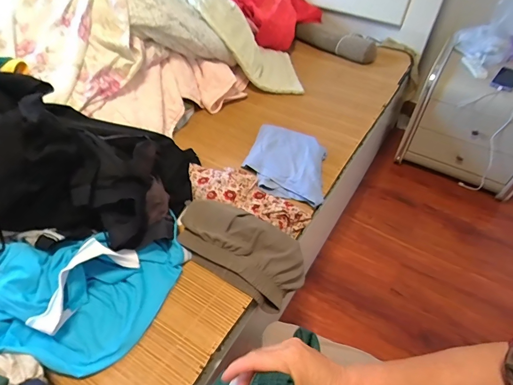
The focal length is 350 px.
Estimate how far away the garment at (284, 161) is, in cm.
104.1
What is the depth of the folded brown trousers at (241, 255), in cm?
82.1
